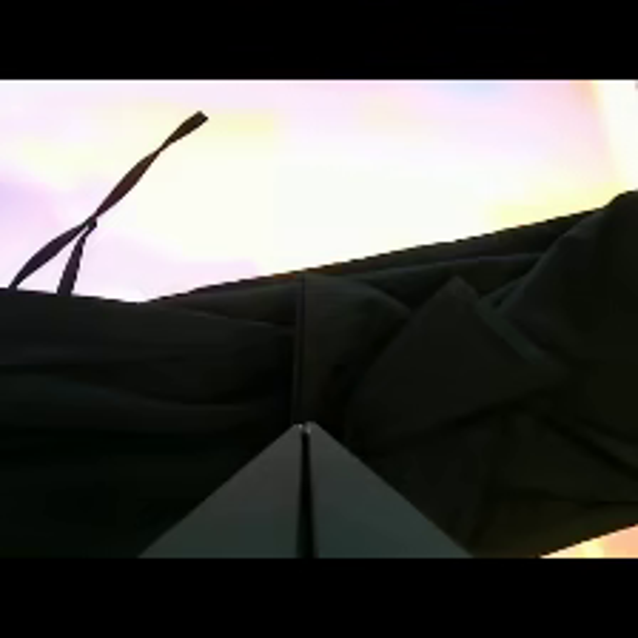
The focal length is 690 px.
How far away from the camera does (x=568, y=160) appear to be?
1.647ft

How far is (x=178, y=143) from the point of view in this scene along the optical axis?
1.509 ft

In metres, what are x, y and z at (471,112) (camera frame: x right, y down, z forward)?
(0.127, -0.159, 0.499)

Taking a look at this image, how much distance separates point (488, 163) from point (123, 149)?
0.835ft

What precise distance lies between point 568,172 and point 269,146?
21.9 cm

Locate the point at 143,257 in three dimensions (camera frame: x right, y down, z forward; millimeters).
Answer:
(-97, -46, 434)

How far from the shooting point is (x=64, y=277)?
0.414 metres

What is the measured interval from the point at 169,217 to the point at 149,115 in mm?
75

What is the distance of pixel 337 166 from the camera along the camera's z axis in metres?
0.474

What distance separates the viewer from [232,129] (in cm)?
46.8

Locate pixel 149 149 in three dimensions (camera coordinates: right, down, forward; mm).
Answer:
(-98, -120, 454)

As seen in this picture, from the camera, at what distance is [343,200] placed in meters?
0.467

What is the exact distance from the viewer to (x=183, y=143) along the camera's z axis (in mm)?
461

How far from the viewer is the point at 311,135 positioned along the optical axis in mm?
476

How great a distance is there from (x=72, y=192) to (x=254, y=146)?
0.124 meters

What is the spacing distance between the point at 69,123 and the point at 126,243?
9.1 centimetres

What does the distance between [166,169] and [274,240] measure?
0.281 feet

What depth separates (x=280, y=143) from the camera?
471 mm
